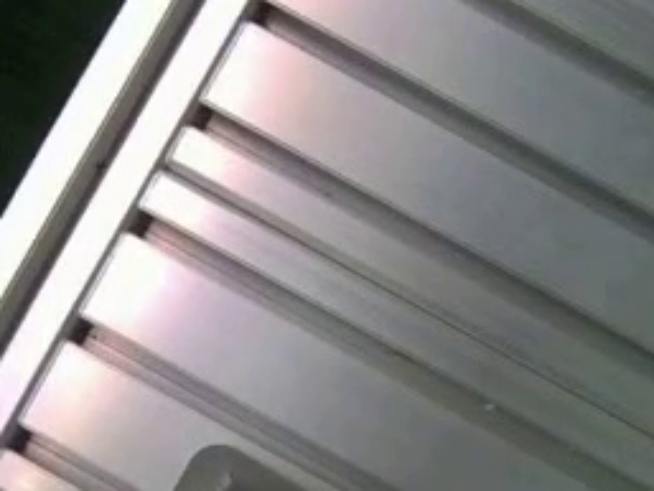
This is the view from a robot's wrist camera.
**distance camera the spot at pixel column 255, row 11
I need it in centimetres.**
34.6 centimetres

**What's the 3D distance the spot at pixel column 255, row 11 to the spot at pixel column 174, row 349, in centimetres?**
11.5 centimetres

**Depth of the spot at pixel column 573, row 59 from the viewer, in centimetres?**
34.1 centimetres

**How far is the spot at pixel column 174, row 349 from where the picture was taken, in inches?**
12.7 inches

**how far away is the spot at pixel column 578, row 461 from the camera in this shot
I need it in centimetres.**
31.7 centimetres

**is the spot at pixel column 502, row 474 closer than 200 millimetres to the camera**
Nope

